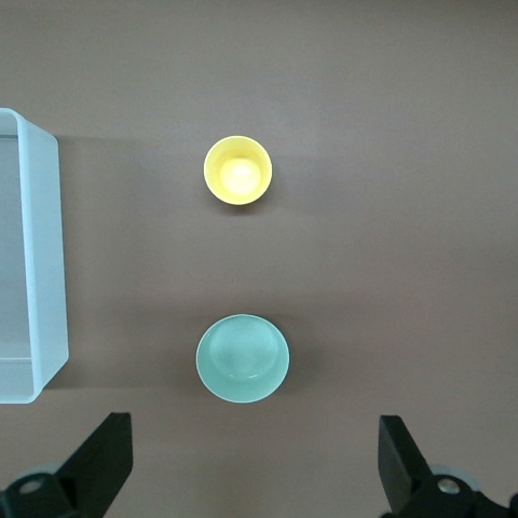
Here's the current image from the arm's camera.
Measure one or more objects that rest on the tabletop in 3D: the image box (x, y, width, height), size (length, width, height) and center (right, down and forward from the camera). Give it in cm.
yellow cup: [204, 136, 68, 69], [8.1, 8.1, 3.9], [-2.5, -11.1, 53.6] cm
teal bowl: [196, 314, 93, 90], [12.0, 11.0, 2.9], [-2.2, 13.5, 57.2] cm

